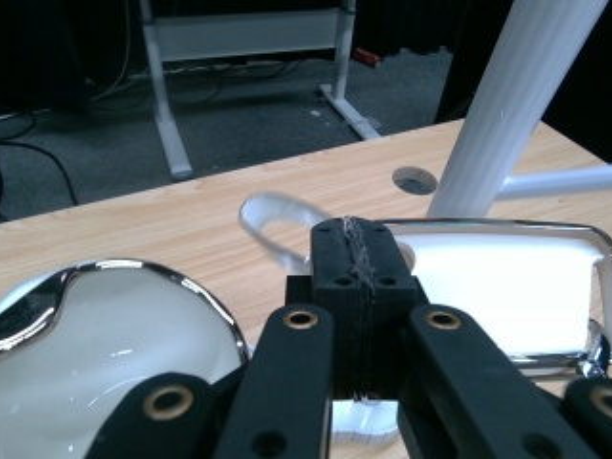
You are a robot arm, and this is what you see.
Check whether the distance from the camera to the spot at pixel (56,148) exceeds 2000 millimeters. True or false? False
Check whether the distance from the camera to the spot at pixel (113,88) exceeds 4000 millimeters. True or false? False
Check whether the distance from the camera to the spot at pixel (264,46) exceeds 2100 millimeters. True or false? False
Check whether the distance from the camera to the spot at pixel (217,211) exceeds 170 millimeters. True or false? True
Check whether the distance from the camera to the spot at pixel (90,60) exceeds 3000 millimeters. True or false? False
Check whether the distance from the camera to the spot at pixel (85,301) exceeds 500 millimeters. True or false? False
